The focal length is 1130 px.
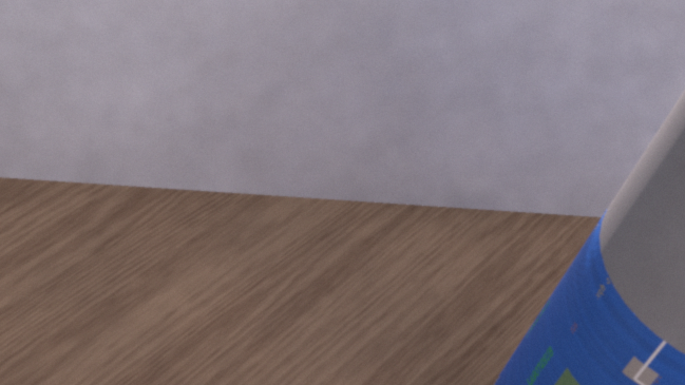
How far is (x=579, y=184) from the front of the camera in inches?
24.61

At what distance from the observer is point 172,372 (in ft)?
1.675

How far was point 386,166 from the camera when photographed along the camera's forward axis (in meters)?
0.592

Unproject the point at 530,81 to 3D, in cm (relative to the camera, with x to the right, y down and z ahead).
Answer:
(9.2, -5.4, 55.9)

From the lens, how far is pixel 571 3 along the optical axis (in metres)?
0.524

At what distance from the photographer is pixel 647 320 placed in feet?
1.274

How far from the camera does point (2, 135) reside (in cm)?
53.8

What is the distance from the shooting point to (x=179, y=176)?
1.894 ft

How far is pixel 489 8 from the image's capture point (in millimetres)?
519

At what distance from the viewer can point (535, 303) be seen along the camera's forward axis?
1.950 feet
